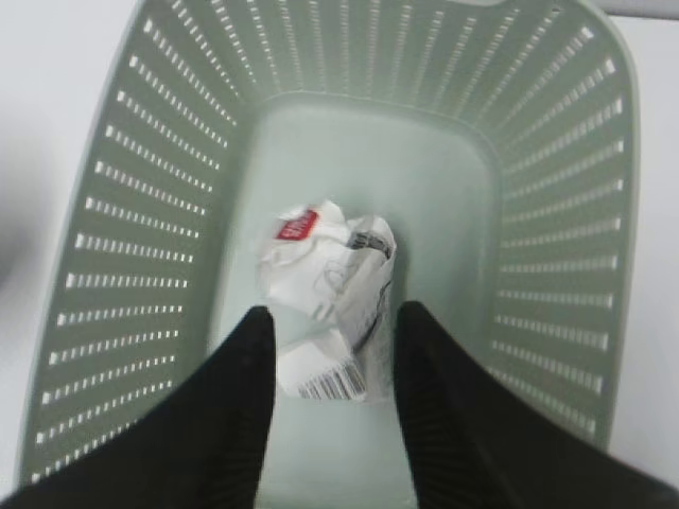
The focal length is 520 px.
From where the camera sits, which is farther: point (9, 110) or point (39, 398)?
point (9, 110)

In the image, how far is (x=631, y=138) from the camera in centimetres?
14.6

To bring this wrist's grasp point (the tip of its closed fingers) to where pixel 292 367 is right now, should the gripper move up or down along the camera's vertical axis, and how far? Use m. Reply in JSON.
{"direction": "down", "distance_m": 0.026}

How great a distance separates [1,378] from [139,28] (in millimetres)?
168

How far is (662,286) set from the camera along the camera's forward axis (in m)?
0.225

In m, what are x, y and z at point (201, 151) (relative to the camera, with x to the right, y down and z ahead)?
(-0.056, -0.033, 0.208)

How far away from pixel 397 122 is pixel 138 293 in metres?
0.128

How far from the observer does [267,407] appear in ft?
0.368

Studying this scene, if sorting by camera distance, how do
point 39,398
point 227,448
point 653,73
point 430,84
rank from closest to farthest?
point 227,448 → point 39,398 → point 430,84 → point 653,73

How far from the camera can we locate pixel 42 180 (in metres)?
0.233

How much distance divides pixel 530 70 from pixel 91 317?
6.50 inches

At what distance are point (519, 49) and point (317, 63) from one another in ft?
0.256

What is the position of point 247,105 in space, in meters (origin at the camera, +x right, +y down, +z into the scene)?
(-0.041, -0.056, 0.226)

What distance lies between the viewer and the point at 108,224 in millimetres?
163

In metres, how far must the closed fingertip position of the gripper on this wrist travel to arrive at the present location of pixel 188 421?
0.051

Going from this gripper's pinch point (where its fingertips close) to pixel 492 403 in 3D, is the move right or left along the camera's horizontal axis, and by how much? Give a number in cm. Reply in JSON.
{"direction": "right", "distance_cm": 2.4}

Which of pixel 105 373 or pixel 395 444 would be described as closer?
pixel 105 373

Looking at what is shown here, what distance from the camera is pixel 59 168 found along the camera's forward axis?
233 millimetres

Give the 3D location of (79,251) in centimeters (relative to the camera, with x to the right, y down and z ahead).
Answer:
(-7.6, 0.5, 15.3)

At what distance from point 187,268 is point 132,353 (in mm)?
40

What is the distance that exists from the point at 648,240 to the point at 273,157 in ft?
0.548

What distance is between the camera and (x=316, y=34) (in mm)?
192

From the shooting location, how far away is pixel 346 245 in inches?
8.00

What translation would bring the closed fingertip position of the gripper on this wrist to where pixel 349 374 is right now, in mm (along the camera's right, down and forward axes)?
(4, 28, 77)

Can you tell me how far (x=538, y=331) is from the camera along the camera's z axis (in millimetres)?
187

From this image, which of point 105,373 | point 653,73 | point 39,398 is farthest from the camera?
point 653,73
